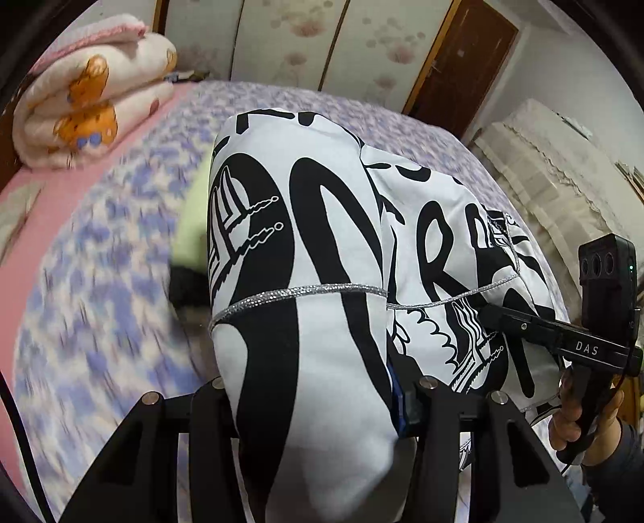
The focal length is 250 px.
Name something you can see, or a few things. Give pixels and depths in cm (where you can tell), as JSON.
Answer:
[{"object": "folded garment", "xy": [306, 250], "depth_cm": 8.4}, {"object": "bed", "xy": [101, 281]}]

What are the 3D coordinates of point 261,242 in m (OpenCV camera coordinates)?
(-0.021, -0.011, 0.086)

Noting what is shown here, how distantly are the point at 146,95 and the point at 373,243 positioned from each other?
0.99 meters

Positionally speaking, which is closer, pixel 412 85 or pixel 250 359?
pixel 250 359

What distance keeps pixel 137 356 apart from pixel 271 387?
0.30 m

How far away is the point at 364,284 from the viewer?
83 mm

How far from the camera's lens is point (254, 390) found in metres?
0.06

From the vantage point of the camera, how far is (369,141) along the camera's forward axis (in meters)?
0.77

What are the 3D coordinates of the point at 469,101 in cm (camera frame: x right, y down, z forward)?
(133.5, -153.2, 150.2)

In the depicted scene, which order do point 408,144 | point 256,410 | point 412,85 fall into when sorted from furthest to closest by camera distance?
point 412,85 → point 408,144 → point 256,410

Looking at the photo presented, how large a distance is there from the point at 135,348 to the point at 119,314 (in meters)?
0.06

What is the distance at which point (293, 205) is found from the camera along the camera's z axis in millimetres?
92

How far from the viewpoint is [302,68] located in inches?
50.85

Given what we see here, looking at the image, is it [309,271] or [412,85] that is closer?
[309,271]

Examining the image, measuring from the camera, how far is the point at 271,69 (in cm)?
128.4

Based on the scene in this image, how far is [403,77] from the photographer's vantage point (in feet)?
4.24

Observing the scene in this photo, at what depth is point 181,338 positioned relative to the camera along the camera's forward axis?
28.4cm

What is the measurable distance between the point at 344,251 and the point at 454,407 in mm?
65
